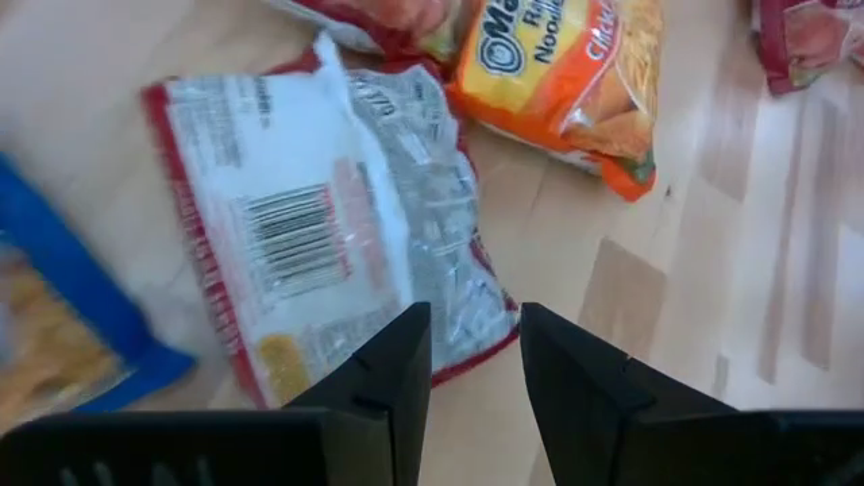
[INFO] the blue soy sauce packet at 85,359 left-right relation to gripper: left
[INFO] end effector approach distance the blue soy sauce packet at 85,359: 8 millimetres
